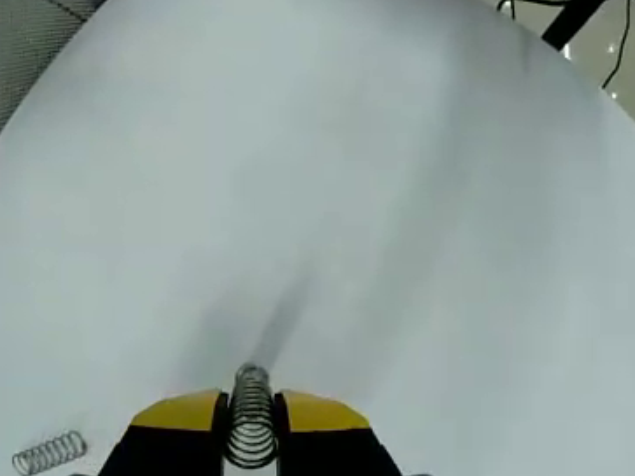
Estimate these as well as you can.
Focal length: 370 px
Work out how far the point at (431, 163) is from the point at (67, 165). Report lengths in mm. Leave out the unit.
228
Is the point at (422, 46) nearer to the camera than the point at (67, 165), or the other way round?
point at (67, 165)
How far from the camera would you say the point at (424, 6) is (mm)? Leave out the unit.
267
